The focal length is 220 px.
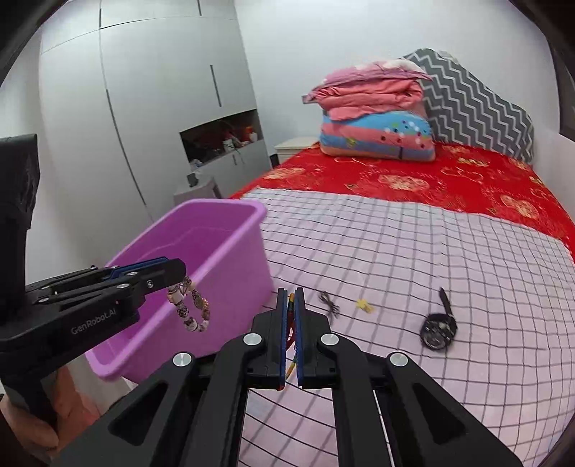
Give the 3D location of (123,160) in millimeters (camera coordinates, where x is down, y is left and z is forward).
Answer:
(-608, 1188, 1161)

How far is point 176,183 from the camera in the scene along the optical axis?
1608 millimetres

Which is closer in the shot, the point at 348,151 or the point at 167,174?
the point at 348,151

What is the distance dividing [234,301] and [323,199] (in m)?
0.525

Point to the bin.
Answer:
(230,252)

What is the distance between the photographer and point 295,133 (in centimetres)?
214.8

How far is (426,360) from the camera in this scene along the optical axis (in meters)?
0.272

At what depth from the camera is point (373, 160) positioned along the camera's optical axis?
1055mm

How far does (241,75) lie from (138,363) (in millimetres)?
2525

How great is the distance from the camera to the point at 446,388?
21.8 cm

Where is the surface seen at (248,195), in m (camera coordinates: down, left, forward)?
(-0.203, 0.170, 0.893)

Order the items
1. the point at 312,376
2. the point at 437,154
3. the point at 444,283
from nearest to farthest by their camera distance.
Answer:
1. the point at 312,376
2. the point at 444,283
3. the point at 437,154

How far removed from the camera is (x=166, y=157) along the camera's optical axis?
4.783ft

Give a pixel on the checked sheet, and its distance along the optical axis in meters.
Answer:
[413,252], 0.475 meters

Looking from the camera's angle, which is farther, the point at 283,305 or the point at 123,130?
the point at 123,130

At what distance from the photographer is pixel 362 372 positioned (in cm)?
6.1

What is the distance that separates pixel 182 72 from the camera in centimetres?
127.5

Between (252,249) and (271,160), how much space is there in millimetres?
2164

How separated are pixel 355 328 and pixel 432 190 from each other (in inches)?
26.35
